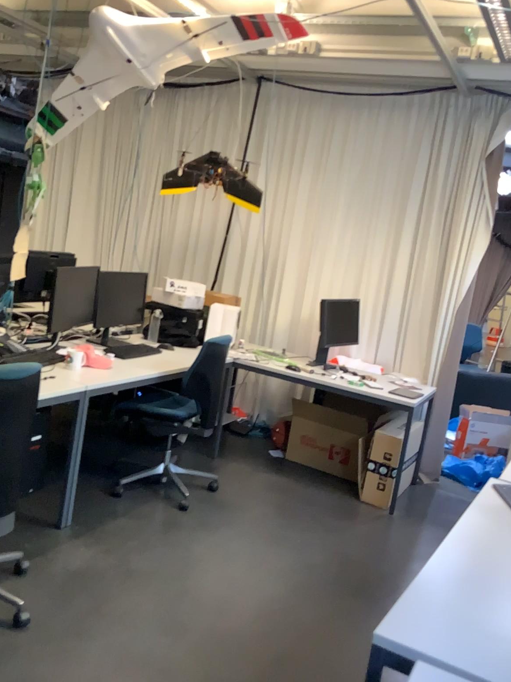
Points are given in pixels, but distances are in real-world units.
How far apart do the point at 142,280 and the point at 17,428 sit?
2130mm

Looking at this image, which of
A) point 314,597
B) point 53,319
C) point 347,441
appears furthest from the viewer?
point 347,441

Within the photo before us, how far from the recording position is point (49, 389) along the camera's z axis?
3.34 meters

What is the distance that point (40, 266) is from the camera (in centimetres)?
384

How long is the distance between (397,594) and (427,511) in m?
1.35

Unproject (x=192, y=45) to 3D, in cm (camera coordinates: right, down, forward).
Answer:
(-37, -175, 410)

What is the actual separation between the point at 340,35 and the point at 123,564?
11.7ft

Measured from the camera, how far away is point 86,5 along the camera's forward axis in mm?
3767

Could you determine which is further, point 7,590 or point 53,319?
point 53,319

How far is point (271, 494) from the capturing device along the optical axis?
4.45 metres

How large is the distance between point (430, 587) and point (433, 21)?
3562 millimetres

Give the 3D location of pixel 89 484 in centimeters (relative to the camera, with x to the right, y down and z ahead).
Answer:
(-97, 84, 410)

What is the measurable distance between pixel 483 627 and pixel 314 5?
404cm

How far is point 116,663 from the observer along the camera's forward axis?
8.16 ft

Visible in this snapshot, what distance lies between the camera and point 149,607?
9.45 feet

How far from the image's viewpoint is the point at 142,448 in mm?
4828

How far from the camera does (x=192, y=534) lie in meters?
3.64

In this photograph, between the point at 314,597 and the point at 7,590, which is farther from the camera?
the point at 314,597

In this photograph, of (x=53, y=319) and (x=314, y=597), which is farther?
(x=53, y=319)

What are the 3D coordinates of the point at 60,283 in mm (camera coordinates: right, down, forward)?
(-1100, -325, 3910)

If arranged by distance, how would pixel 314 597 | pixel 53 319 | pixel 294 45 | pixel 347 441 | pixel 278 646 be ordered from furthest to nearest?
pixel 347 441 > pixel 294 45 > pixel 53 319 > pixel 314 597 > pixel 278 646

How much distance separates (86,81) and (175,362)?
1.77m

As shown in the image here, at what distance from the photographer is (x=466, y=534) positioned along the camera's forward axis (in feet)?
7.58
